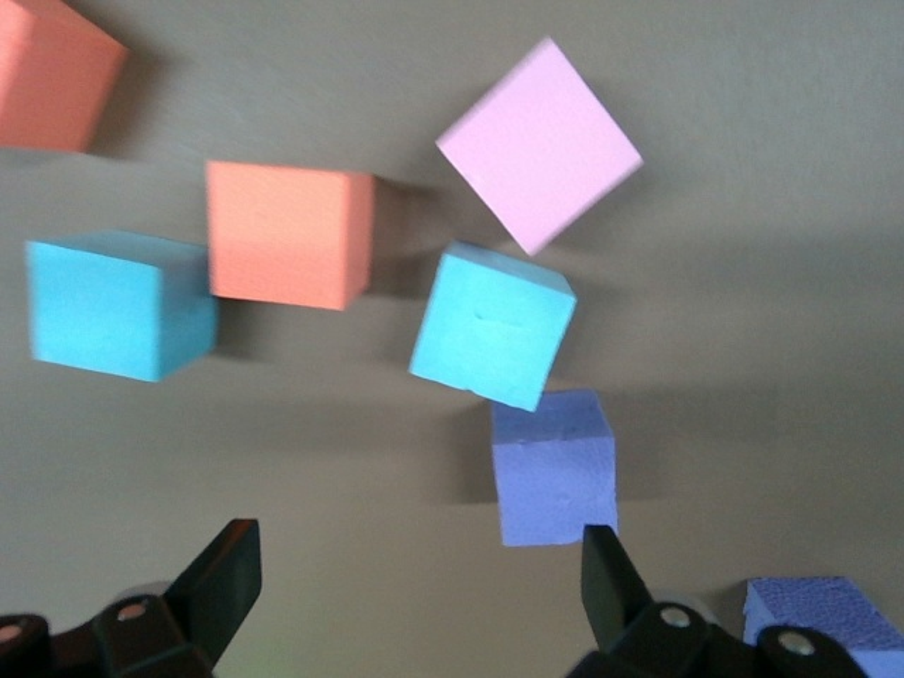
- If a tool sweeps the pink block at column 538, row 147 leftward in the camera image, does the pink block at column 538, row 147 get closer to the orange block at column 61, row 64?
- Yes.
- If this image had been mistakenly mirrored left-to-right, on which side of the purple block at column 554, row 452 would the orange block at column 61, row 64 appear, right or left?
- Right.
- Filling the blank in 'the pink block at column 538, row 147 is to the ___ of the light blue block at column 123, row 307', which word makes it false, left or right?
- Left.
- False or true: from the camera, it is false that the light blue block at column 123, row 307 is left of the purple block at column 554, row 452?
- False.
